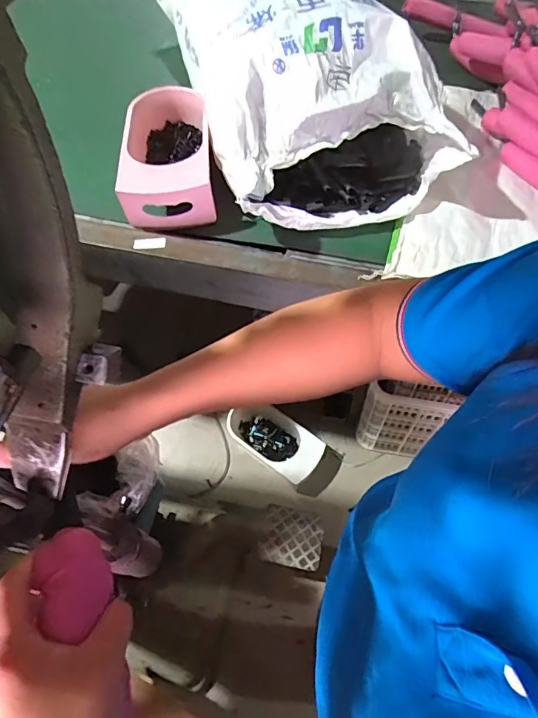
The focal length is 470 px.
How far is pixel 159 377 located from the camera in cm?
36.2

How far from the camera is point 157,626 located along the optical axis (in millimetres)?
1176

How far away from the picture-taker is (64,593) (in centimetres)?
31.0

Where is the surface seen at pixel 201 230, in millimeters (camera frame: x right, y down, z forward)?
(-122, -236, 851)

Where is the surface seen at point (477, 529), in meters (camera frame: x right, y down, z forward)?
(0.097, 0.079, 0.214)

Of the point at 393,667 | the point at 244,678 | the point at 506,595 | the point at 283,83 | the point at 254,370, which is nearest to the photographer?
the point at 506,595

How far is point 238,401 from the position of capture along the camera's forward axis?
389mm

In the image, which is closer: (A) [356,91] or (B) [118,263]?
(A) [356,91]

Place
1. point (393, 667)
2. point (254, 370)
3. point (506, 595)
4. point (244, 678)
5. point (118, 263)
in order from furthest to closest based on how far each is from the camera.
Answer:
point (244, 678) → point (118, 263) → point (254, 370) → point (393, 667) → point (506, 595)

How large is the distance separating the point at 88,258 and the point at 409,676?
2.501ft

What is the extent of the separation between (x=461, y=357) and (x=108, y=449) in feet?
0.871

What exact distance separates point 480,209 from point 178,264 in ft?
1.813

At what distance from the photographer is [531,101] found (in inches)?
33.34

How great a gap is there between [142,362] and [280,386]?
135.6cm

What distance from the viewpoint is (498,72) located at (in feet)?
3.337

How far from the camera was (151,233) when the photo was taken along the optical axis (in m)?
0.809

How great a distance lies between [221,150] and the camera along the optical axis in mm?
777

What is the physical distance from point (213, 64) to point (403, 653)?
87.7 cm

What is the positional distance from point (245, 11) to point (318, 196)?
1.105 feet

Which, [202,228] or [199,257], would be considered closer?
[199,257]

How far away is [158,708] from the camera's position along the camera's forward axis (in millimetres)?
954

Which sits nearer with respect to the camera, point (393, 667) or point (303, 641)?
point (393, 667)

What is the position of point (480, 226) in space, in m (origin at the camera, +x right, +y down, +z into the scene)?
(0.371, -0.234, 0.783)
